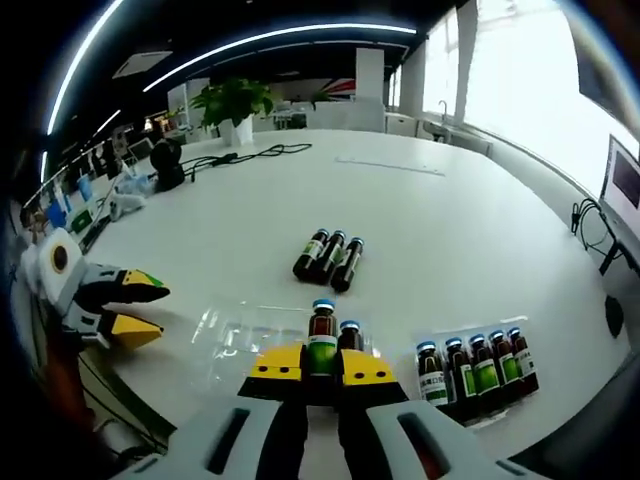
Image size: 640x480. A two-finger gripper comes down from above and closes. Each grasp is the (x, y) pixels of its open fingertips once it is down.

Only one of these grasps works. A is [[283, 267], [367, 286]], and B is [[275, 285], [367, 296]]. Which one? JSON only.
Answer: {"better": "A", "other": "slips"}

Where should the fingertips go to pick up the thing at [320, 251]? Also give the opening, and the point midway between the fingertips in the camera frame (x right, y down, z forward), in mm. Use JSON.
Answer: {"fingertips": [[298, 251], [368, 268]], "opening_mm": 79, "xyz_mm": [2, 15, 223]}

